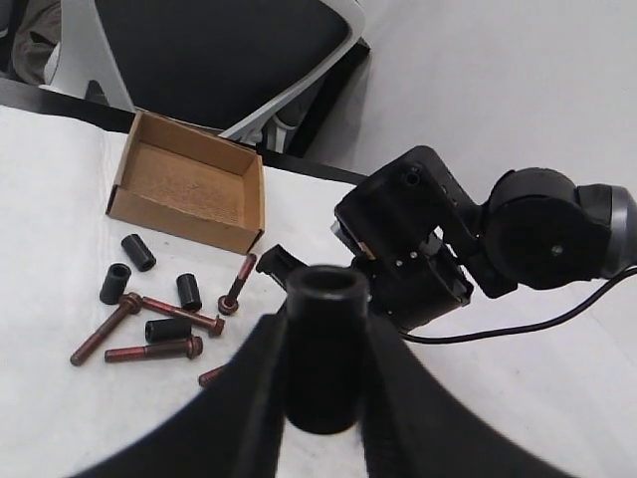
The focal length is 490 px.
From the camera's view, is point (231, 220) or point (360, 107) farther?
point (360, 107)

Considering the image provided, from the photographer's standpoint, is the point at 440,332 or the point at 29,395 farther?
the point at 440,332

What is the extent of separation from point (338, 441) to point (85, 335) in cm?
22.3

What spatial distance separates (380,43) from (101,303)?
4.293ft

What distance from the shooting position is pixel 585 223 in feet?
0.970

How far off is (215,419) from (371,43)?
1.603 metres

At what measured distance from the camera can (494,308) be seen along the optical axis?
0.709 metres

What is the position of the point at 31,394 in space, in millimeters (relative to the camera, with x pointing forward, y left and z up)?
(330, 191, -118)

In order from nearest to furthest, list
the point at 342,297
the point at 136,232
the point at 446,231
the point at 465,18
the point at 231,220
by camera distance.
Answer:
the point at 342,297 → the point at 446,231 → the point at 136,232 → the point at 231,220 → the point at 465,18

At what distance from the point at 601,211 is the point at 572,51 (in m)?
0.736

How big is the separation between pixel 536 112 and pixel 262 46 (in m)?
0.548

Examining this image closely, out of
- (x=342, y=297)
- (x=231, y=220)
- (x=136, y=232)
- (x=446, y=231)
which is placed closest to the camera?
(x=342, y=297)

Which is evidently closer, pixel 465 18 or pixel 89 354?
pixel 89 354

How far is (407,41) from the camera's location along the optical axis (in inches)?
54.52

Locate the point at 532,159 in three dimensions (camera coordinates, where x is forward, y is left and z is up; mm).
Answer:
(967, -418, 113)

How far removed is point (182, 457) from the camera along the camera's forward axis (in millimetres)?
62

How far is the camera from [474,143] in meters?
1.109

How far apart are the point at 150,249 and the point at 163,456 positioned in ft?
1.437

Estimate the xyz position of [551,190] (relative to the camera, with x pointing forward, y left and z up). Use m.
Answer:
(0.306, -0.144, 0.017)

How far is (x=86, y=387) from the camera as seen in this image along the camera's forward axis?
0.351 m

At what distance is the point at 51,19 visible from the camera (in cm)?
103.4

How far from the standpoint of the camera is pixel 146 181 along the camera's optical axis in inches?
21.42

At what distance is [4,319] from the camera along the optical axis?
35.9 cm
